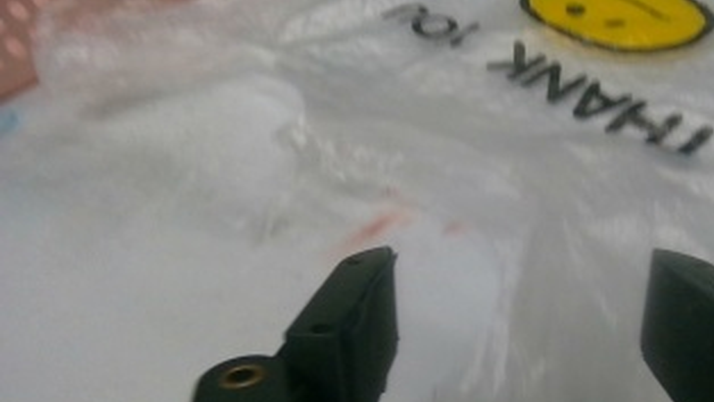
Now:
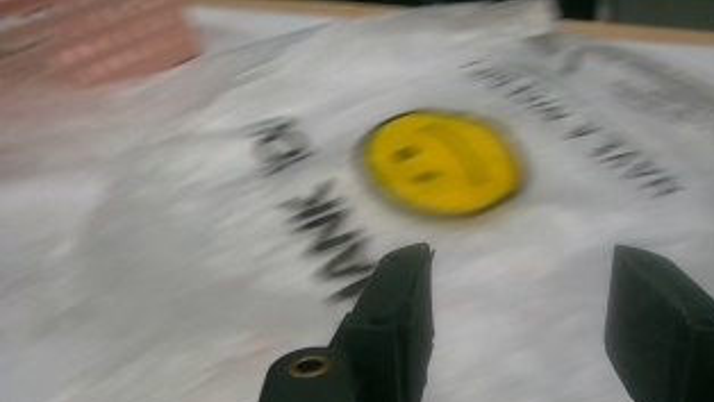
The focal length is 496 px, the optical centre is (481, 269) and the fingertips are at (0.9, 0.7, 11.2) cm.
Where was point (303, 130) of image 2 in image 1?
[441, 11]
